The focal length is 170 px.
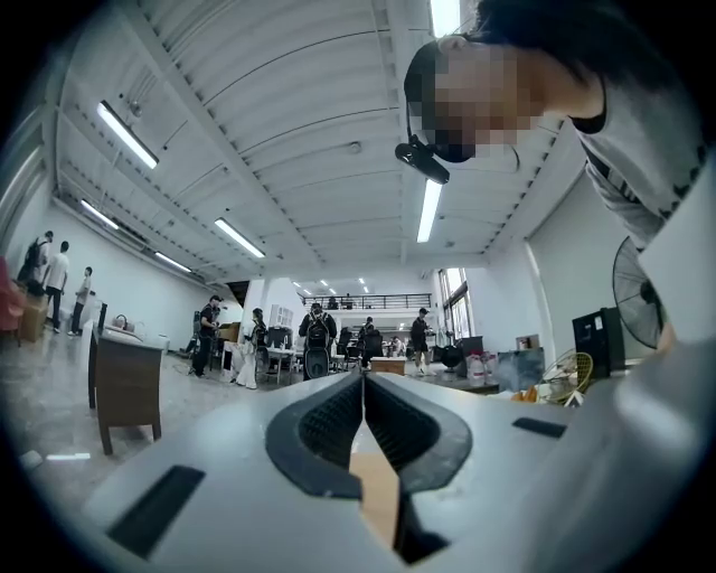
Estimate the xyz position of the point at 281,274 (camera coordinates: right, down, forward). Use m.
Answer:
(-2.038, -0.325, 4.116)

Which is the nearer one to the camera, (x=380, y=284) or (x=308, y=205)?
(x=308, y=205)

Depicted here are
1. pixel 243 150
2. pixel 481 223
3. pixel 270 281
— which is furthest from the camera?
pixel 270 281

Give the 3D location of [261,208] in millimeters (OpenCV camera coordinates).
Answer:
(-1587, -1267, 2330)

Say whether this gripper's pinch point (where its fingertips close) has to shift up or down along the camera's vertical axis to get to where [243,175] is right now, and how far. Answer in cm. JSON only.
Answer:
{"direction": "up", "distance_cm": 143.2}

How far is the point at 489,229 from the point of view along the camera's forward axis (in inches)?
101.21

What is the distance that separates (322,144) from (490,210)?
2.619m

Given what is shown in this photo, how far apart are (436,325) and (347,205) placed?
511.4cm

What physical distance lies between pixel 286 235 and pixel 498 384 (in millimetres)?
4516

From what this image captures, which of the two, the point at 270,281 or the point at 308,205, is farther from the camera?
the point at 270,281

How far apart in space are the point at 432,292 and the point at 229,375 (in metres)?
6.685

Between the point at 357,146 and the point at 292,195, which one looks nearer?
the point at 357,146

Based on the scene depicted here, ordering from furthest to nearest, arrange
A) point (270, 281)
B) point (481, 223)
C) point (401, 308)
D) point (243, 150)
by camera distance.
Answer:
point (401, 308) > point (270, 281) > point (481, 223) > point (243, 150)

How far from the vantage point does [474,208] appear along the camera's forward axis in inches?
85.81

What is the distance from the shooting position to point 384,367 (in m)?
2.698

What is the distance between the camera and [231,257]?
143.56 inches

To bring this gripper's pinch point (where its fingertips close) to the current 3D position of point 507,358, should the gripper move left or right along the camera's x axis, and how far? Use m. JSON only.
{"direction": "right", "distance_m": 2.208}

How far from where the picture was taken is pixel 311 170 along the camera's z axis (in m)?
1.784

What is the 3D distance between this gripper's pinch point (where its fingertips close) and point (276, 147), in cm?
231.0

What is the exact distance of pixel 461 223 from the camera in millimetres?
2525

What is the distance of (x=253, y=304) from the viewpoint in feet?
13.974

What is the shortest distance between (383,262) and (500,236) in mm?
2483

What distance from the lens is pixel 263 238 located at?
308.5 cm

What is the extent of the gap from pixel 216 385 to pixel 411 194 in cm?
442.5

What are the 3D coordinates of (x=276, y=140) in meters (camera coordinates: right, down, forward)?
(-0.905, -1.607, 1.370)

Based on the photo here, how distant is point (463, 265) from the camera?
3383 millimetres

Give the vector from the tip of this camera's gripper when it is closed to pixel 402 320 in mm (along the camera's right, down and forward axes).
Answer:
(1534, 1165, 5823)
